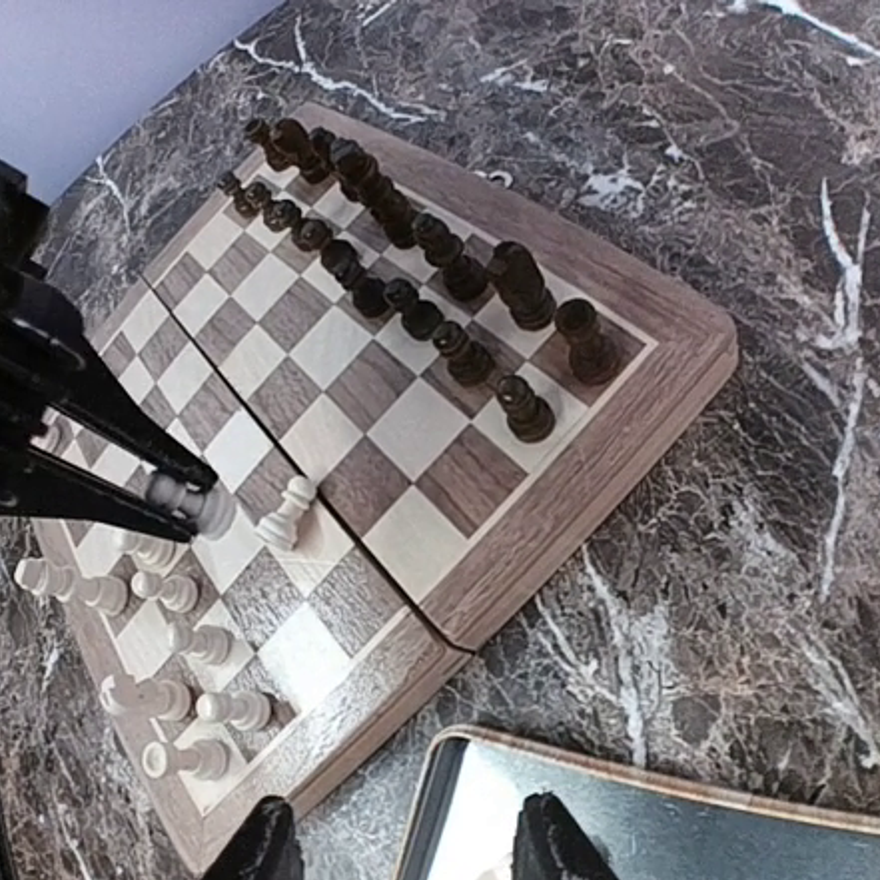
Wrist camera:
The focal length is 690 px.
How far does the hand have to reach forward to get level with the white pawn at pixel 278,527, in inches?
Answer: 6.1 inches
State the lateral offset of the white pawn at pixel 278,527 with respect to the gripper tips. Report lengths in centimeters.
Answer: left: 4.7 centimeters
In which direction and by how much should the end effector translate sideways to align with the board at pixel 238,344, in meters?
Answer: left: 0.079 meters
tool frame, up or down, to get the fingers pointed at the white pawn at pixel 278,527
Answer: down
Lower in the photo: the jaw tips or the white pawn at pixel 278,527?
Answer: the jaw tips
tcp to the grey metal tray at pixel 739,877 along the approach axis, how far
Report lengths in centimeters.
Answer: 4.0 centimeters
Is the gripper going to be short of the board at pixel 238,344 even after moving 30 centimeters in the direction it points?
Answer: no
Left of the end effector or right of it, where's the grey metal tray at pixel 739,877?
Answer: right
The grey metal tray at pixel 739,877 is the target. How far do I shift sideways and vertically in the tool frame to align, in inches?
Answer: right: 4.1 inches; down: 3.9 inches
